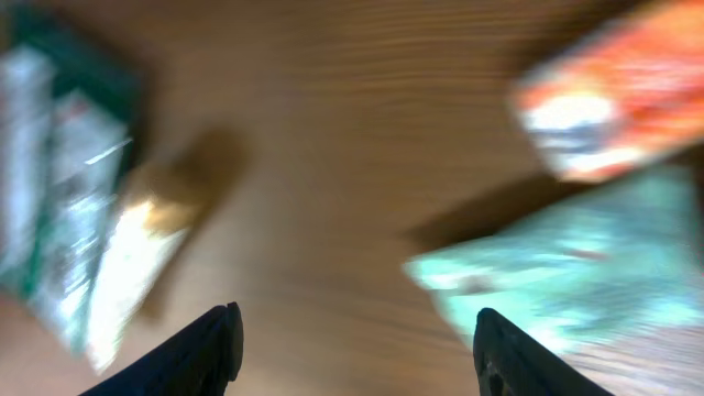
**Question:** How far are the pincers' tips from the package at (609, 102)?
**Answer:** 6.1 in.

